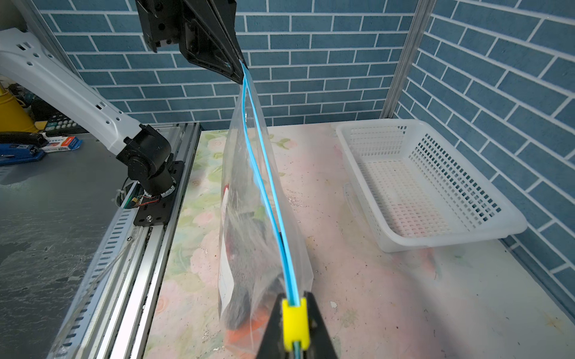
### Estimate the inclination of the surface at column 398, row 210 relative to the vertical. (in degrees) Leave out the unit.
88

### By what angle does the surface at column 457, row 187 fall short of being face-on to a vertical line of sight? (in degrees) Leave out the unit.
78

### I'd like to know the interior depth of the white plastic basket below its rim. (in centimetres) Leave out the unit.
9.6

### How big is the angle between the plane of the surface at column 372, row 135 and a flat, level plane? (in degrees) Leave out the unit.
75

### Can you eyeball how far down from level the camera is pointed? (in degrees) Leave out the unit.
44

